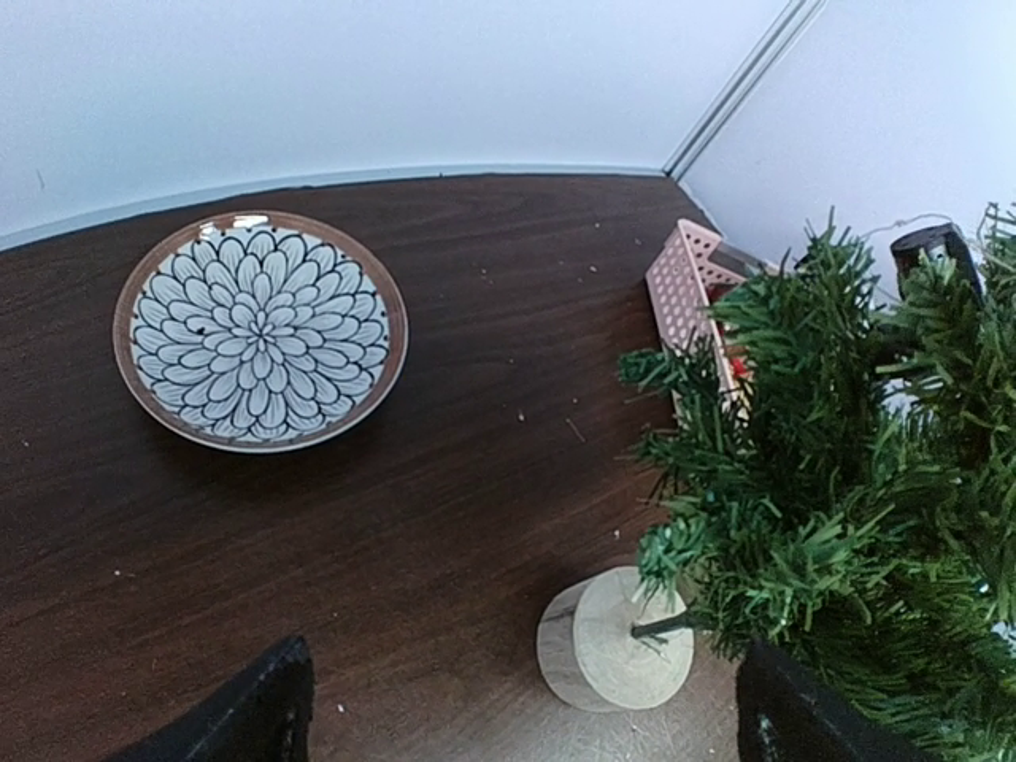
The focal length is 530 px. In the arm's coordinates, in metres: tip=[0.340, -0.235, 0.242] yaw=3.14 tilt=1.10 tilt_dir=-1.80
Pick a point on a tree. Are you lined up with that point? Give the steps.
Tree: pixel (886, 419)
Where the gripper would land if lowered straight down: (366, 706)
Error right in the image ≈ 0.071 m
Error up in the image ≈ 0.047 m
Image right, in the arm's axes = (cos(yaw), sin(yaw)) = (cos(3.14), sin(3.14)) = (-1.000, 0.002)
Image up, in the arm's axes = (-sin(yaw), cos(yaw)) = (-0.002, -1.000)
Move = error right × image right + error up × image up = 0.071 × (-1.000, 0.002) + 0.047 × (-0.002, -1.000) = (-0.071, -0.047) m
New position = tip + move = (0.340, -0.235) + (-0.071, -0.047) = (0.269, -0.282) m
Distance to move = √((-0.071)² + (-0.047)²) = 0.085 m
Lined up (within 0.02 m)? 0.085 ≥ 0.02, so no
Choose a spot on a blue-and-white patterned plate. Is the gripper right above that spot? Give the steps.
Blue-and-white patterned plate: pixel (262, 329)
Where the gripper would land if lowered straight down: (366, 706)
Error right in the image ≈ -0.115 m
Error up in the image ≈ 0.232 m
Image right, in the arm's axes = (cos(yaw), sin(yaw)) = (cos(3.14), sin(3.14)) = (-1.000, 0.002)
Image up, in the arm's axes = (-sin(yaw), cos(yaw)) = (-0.002, -1.000)
Move = error right × image right + error up × image up = -0.115 × (-1.000, 0.002) + 0.232 × (-0.002, -1.000) = (0.115, -0.232) m
New position = tip + move = (0.340, -0.235) + (0.115, -0.232) = (0.455, -0.467) m
Distance to move = √(0.115² + (-0.232)²) = 0.259 m
Lined up (within 0.02 m)? 0.259 ≥ 0.02, so no
